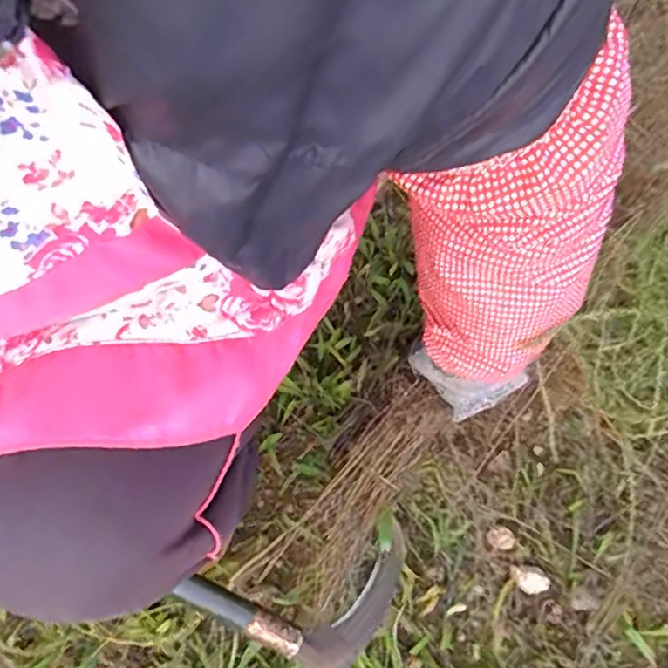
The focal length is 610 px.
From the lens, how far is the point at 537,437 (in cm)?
67.7

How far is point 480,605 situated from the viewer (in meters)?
0.613

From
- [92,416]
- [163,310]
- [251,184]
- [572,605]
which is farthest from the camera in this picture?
[572,605]

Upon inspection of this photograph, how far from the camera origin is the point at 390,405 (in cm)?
54.1

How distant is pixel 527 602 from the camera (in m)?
0.610

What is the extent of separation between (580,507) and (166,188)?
0.555 m

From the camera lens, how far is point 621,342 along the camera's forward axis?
1.716 ft

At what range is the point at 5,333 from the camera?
0.225m

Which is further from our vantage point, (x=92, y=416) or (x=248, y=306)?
(x=248, y=306)

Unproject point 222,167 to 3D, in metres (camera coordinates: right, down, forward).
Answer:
(-0.031, -0.046, 0.170)

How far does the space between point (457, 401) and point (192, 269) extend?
0.327m

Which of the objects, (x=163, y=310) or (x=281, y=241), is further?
(x=163, y=310)

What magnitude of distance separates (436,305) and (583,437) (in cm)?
32.1

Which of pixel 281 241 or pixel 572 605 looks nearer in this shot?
pixel 281 241

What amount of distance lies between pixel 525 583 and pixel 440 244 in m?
0.411

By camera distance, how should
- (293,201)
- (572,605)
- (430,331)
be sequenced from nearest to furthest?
1. (293,201)
2. (430,331)
3. (572,605)

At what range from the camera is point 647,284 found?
0.519 meters

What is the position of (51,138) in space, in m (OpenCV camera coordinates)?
(-0.075, -0.052, 0.161)

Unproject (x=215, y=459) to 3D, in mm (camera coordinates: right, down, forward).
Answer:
(-60, 64, 310)

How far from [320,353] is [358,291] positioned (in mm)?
83

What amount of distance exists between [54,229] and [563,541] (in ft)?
1.959

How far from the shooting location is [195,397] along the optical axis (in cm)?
28.9

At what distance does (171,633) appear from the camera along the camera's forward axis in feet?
1.881
